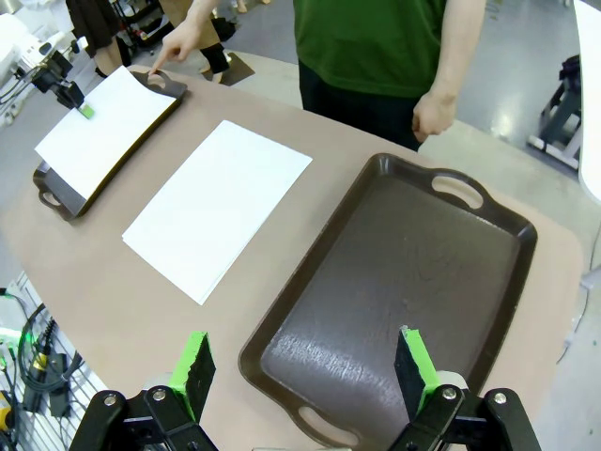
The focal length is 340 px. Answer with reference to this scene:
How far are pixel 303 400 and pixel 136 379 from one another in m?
0.254

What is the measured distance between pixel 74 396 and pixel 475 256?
31.97 inches

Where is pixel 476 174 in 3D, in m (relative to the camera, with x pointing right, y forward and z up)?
(0.880, 1.519, 0.315)

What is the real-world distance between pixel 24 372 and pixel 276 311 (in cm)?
68.7

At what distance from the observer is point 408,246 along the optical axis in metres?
0.454

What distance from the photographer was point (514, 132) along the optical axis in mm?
1608

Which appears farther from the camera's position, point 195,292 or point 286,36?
point 286,36

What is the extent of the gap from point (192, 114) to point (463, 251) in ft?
1.902

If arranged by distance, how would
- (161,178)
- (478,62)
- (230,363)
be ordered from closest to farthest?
1. (230,363)
2. (161,178)
3. (478,62)

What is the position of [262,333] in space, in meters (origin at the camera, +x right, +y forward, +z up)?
(-0.050, 0.416, -0.123)

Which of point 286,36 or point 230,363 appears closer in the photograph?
point 230,363

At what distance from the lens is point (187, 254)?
508 mm

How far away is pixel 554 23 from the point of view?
2.105 metres

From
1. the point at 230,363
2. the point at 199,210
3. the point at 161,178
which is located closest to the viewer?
the point at 230,363

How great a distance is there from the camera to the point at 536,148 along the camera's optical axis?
154.7cm

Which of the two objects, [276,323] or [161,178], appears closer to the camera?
[276,323]

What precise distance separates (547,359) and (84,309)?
733mm

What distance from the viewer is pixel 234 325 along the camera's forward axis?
1.472 feet

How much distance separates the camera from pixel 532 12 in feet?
7.128

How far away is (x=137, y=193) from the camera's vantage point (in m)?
0.582

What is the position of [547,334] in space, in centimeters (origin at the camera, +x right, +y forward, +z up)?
(34.8, 37.4, -13.9)

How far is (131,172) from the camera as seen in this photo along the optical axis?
0.608 meters

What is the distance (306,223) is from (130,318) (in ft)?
1.035
